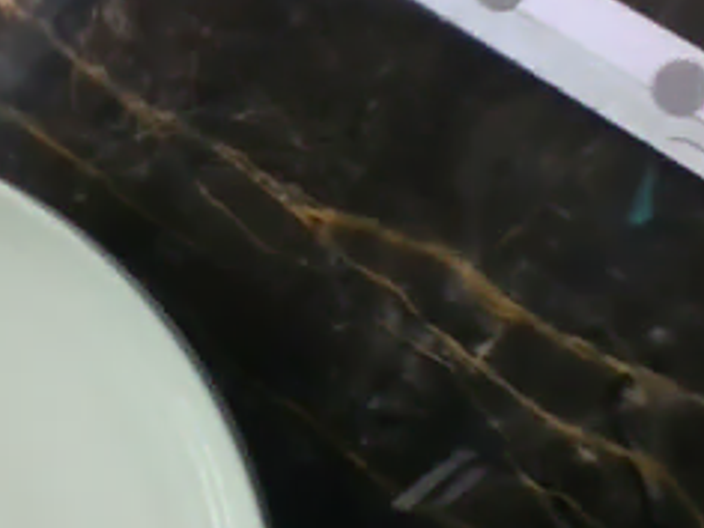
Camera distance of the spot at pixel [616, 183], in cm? 25.3 cm.
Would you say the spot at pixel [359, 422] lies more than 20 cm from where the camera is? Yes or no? Yes.
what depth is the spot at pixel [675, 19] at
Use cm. 24.0 cm.
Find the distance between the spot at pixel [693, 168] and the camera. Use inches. 9.6 in.
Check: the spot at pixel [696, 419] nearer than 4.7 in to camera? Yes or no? No.
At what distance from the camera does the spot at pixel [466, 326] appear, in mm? 265 mm.
